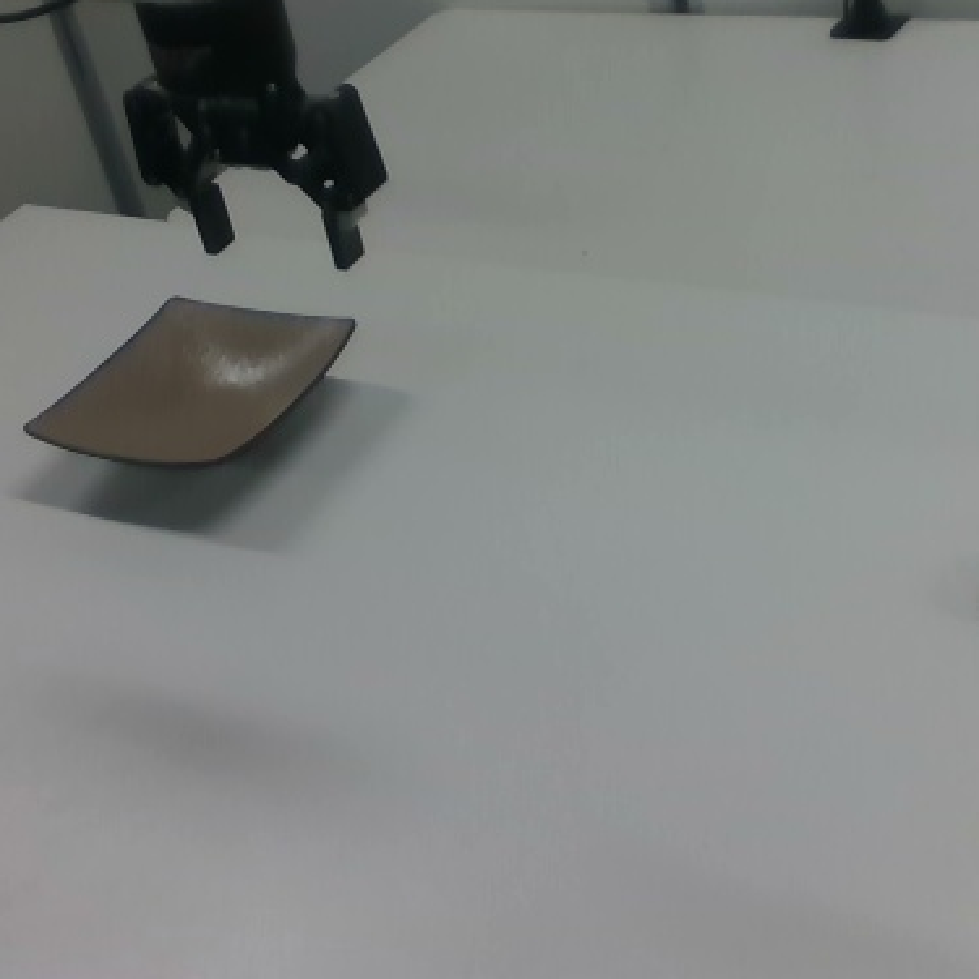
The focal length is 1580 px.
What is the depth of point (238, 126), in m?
0.843
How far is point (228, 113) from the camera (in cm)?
85.3
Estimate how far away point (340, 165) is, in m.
0.836
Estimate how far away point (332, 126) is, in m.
0.823
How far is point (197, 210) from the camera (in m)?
0.907
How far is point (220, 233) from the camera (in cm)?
92.6
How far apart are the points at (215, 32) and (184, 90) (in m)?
0.038
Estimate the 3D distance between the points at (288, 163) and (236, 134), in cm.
3.2
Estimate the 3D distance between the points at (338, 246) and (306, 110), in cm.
7.9
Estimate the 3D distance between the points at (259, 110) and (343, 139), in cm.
5.0
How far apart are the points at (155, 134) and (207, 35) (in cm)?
10.8
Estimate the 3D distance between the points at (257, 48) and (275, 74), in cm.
1.8
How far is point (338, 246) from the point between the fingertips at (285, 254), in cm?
5.2
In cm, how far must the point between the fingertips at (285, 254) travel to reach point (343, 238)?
5.4
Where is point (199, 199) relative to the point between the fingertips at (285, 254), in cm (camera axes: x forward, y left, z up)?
-0.3, 4.9, 3.1
